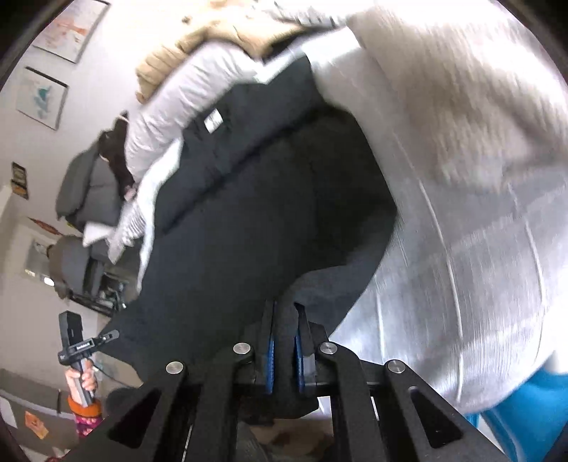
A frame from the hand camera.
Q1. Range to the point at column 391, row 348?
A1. About 5.7 inches.

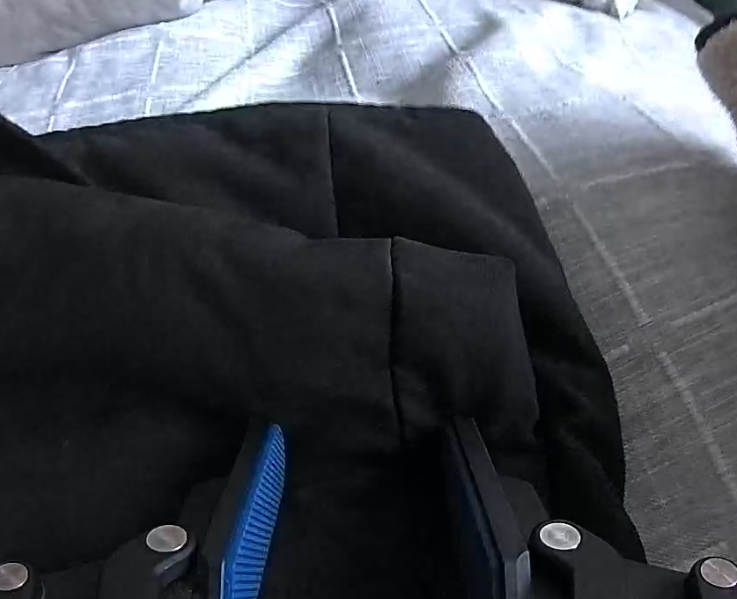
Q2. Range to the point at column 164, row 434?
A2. About 5.3 inches.

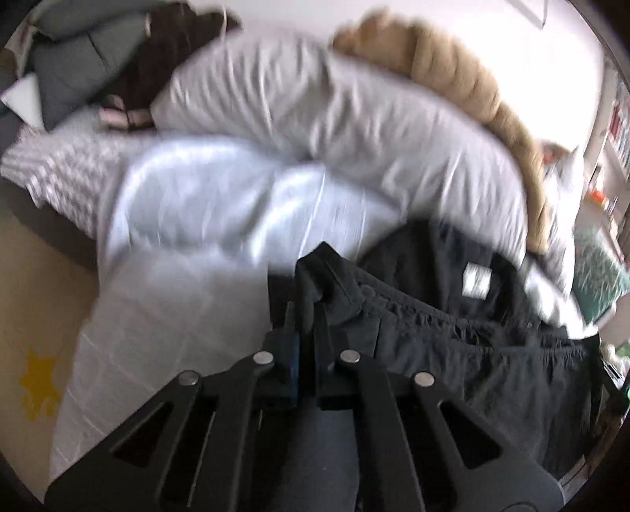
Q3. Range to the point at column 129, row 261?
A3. About 8.8 inches.

